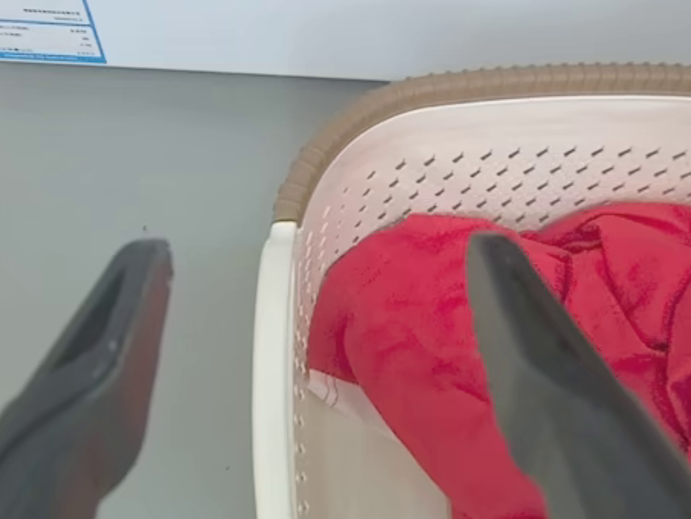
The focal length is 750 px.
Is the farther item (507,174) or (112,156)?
(112,156)

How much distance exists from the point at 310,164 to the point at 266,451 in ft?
0.309

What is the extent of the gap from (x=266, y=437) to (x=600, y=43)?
246mm

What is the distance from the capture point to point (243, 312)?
392mm

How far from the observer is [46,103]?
0.405m

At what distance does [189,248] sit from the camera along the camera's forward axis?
395mm

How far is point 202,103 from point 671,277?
257 millimetres

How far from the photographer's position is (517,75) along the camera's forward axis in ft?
0.918

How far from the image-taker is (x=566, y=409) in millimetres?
76

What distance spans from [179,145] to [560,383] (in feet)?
1.167

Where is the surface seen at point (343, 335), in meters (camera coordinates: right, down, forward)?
(-0.001, 0.036, 0.372)

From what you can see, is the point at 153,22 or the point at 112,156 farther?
the point at 112,156

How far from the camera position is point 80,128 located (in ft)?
1.324

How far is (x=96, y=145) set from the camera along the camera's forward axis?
402 millimetres

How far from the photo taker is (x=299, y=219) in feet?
0.824

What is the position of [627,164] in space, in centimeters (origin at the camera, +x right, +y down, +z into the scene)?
(12.8, -4.4, 33.9)

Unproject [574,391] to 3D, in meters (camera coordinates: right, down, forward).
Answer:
(0.022, 0.013, 0.077)

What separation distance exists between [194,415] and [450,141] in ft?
0.612

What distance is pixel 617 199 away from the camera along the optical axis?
36.7cm

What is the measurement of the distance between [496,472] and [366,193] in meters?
0.131
